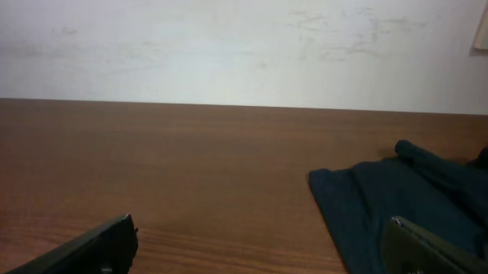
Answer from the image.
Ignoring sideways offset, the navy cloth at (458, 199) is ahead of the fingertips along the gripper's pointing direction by 195 mm.
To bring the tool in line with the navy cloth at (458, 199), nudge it right.
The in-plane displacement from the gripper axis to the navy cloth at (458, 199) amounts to 249 mm right and 143 mm down.
